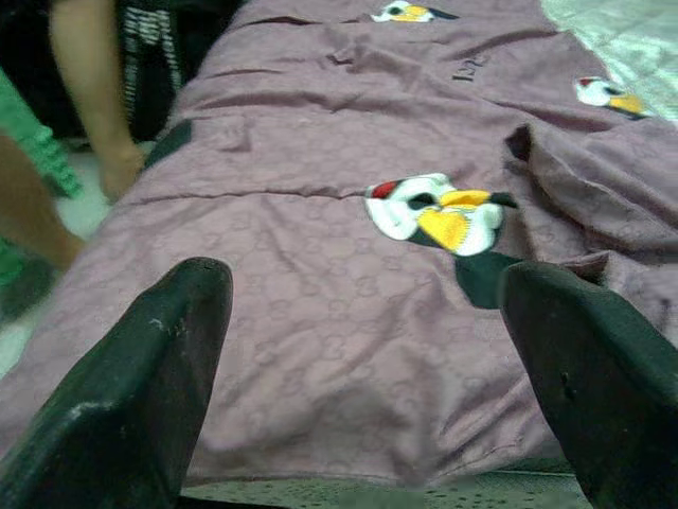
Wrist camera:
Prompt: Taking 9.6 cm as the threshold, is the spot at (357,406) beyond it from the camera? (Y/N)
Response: Y

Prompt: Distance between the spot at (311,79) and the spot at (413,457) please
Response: Approximately 40.4 cm

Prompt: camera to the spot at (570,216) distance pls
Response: Approximately 24.3 cm

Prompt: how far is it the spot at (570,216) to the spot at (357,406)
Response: Approximately 15.9 cm

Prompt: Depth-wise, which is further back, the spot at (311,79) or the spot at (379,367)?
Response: The spot at (311,79)

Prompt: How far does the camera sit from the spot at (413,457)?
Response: Approximately 18.4 cm

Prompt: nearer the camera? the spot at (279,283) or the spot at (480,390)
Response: The spot at (480,390)

